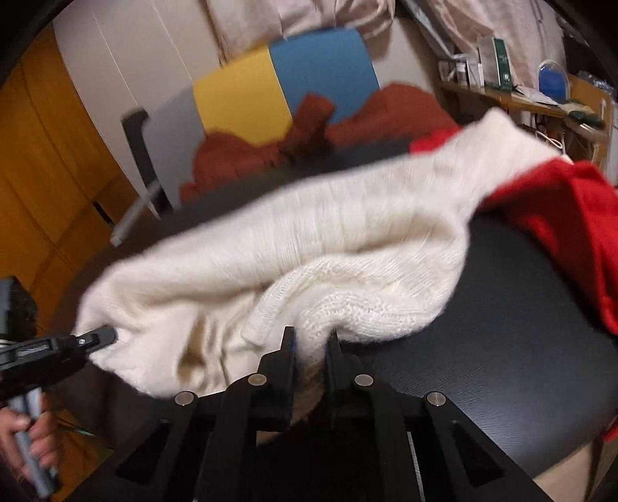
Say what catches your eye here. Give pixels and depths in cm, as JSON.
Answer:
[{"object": "black tabletop", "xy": [502, 328], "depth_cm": 12.1}]

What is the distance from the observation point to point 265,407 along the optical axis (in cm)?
6.5

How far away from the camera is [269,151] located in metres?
0.484

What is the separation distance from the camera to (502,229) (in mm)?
169

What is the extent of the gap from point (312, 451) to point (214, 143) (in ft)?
2.940

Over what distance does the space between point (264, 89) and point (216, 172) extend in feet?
1.445

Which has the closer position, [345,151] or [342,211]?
[342,211]

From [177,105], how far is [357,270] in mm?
1154

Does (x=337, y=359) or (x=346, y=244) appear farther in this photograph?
(x=346, y=244)

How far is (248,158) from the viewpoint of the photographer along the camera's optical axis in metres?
0.616

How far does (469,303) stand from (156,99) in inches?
60.34

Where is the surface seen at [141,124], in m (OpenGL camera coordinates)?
(-0.928, 0.794, -0.886)

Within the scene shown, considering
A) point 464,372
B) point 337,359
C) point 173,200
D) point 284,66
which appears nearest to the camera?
point 337,359

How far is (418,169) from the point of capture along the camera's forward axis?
0.205m

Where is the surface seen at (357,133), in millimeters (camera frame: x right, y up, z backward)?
(109, 297, -456)

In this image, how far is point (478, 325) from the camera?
0.131 meters

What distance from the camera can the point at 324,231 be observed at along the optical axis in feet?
0.580

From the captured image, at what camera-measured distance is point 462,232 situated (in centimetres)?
15.0
